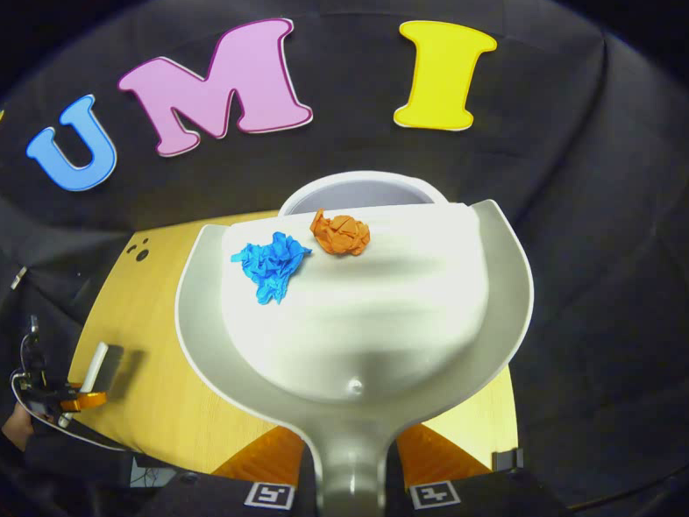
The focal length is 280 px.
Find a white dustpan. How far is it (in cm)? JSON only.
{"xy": [357, 320], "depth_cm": 16.4}
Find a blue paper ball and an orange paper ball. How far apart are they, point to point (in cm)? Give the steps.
Blue paper ball: at (271, 263), depth: about 17.7 cm
Orange paper ball: at (340, 231), depth: about 17.5 cm
Difference across the image: about 5.0 cm
Depth difference = 17.7 - 17.5 = 0.2 cm
Distance = sqrt(difference across the image^2 + depth difference^2) = sqrt(5.0^2 + 0.2^2) = 5.0 cm
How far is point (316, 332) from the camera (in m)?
0.163
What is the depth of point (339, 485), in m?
0.081
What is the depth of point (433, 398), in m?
0.124
